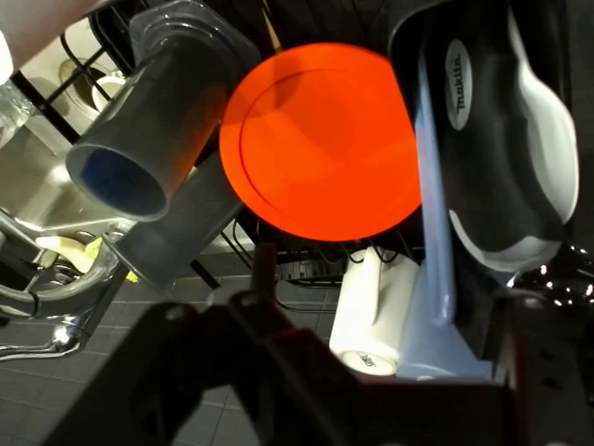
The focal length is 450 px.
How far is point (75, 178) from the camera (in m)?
0.276
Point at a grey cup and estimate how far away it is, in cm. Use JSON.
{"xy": [154, 124], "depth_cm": 26.7}
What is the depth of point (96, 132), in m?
0.256
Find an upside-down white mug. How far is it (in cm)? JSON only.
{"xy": [359, 315], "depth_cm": 42.5}
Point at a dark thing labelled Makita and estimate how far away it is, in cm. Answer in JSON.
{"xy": [476, 161], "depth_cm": 18.1}
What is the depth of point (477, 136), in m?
0.182
